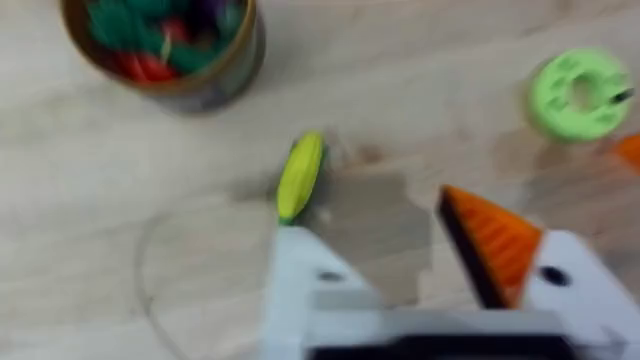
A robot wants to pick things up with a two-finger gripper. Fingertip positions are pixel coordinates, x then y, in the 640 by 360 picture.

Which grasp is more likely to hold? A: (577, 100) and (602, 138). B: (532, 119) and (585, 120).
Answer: A

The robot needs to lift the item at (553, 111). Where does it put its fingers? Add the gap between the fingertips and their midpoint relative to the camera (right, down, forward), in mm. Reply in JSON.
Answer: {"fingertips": [[573, 100], [592, 148]], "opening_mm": 52, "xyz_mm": [266, -59, 364]}

